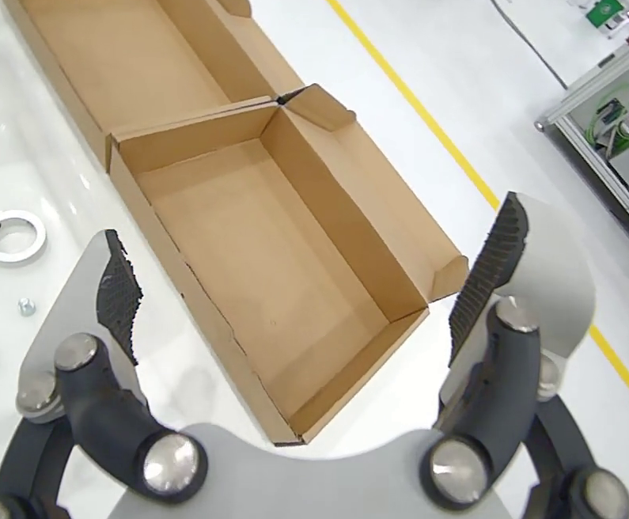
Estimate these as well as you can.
From the camera, how far is point (577, 86)?
(1) 2.59 m (2) 1.70 m
(1) 2.59 m
depth of point (395, 193)
(1) 0.65 m (2) 0.40 m
(1) 0.65 m
how far between point (79, 217) and point (123, 176)
(1) 0.10 m (2) 0.07 m (3) 0.03 m (4) 0.05 m
(2) 0.07 m
